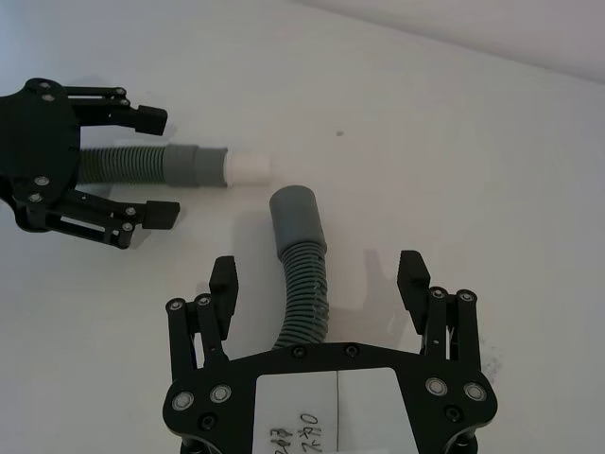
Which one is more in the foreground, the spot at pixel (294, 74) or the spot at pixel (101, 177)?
The spot at pixel (101, 177)
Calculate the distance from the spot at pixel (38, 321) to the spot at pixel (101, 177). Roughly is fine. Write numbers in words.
Eight centimetres
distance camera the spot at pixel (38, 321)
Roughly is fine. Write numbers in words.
Nineteen centimetres
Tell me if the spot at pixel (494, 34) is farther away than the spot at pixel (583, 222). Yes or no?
Yes
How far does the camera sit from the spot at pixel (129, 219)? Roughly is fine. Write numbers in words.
Eighteen centimetres
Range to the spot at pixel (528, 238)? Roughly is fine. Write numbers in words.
Twenty-one centimetres
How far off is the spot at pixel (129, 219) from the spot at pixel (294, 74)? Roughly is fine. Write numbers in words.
Eighteen centimetres
